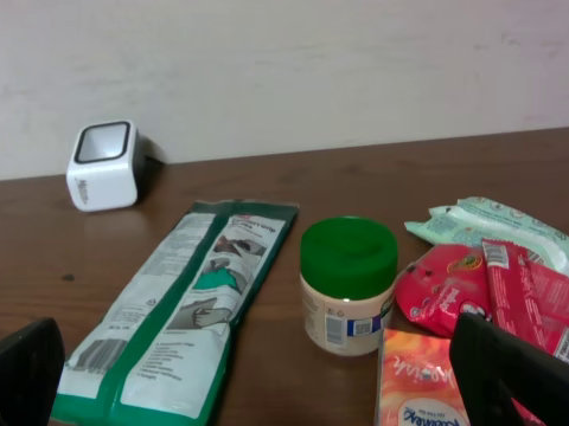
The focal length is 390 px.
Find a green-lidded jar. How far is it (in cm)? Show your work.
Location: (347, 244)
Endpoints: (349, 217), (349, 355)
Size in pixels = 355 - 217 = 138 px
Real size ~ 9.9 cm
Distance = focal length * real size / size in pixels = 390 * 9.9 / 138 = 28.0 cm
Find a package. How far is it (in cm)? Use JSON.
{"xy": [477, 219], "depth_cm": 35.8}
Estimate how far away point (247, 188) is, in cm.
53.0
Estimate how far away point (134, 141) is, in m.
0.54
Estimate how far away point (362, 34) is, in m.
0.53
